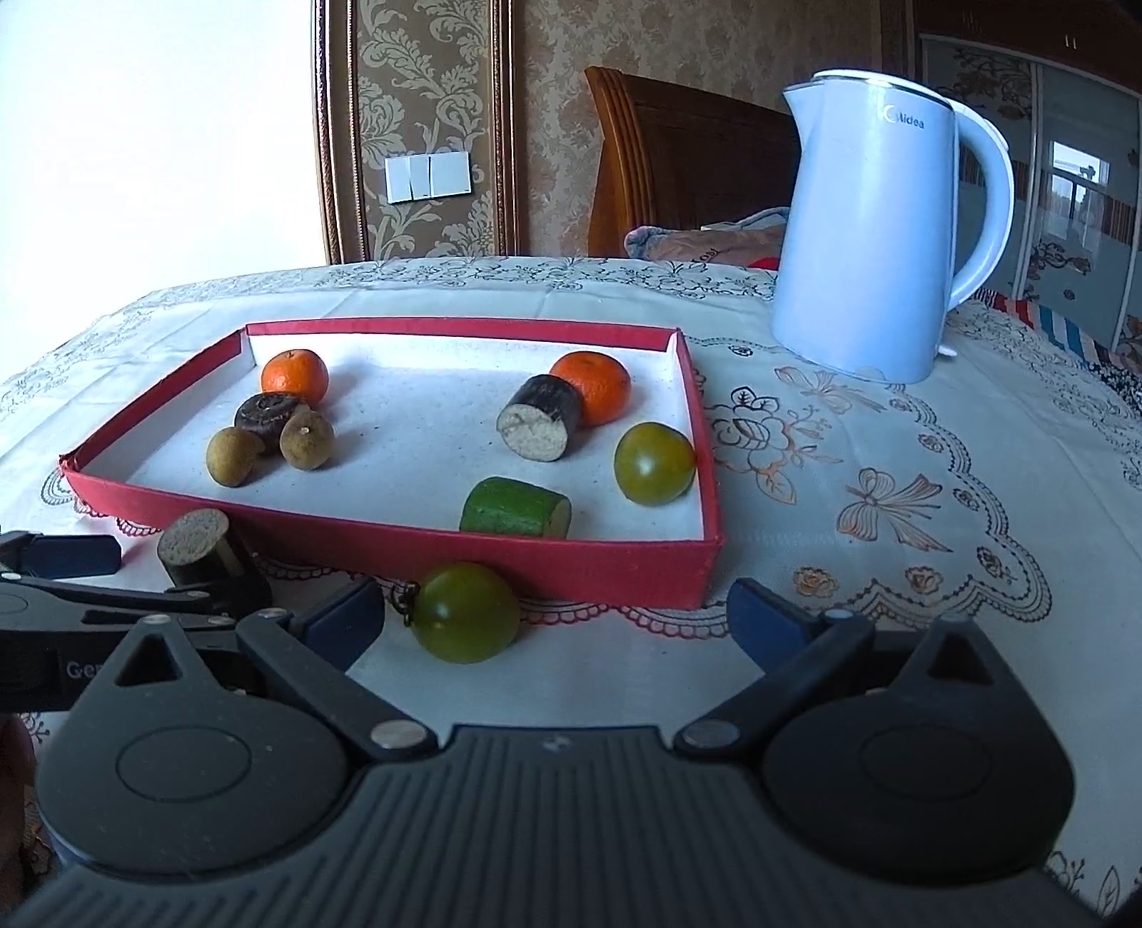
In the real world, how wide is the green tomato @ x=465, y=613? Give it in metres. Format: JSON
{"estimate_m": 0.032}
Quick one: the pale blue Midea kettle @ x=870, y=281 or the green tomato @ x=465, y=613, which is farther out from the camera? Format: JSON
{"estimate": "pale blue Midea kettle"}
